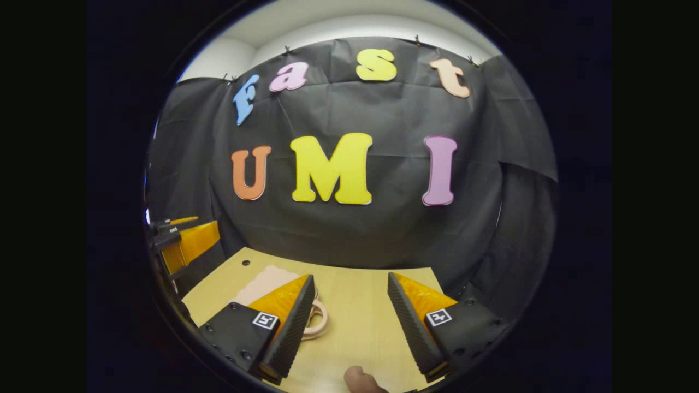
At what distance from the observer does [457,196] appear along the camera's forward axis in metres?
0.68

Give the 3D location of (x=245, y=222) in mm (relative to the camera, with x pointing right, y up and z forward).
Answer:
(-601, -61, 935)

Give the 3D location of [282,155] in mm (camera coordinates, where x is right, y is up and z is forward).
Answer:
(-313, 315, 779)

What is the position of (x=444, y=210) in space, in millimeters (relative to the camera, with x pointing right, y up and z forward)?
(428, 14, 709)

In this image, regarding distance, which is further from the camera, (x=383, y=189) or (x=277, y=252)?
(x=277, y=252)

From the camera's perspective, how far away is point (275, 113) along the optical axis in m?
0.73

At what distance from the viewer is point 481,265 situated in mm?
797

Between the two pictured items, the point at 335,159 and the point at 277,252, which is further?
the point at 277,252

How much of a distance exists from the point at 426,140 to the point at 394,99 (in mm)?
246

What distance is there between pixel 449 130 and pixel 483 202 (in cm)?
41.1

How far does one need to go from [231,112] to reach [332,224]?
1.03 meters

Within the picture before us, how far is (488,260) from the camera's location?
76.6 centimetres

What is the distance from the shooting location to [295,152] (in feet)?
2.45

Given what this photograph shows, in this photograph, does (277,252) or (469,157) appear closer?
(469,157)

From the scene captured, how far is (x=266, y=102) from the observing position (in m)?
0.72

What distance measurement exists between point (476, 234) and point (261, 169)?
1.13m

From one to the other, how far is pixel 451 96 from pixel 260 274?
4.276ft

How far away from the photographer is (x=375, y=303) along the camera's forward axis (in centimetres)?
62.0

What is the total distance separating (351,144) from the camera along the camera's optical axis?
2.236ft

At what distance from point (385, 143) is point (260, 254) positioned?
93.4 centimetres

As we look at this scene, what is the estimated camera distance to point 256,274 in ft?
2.45
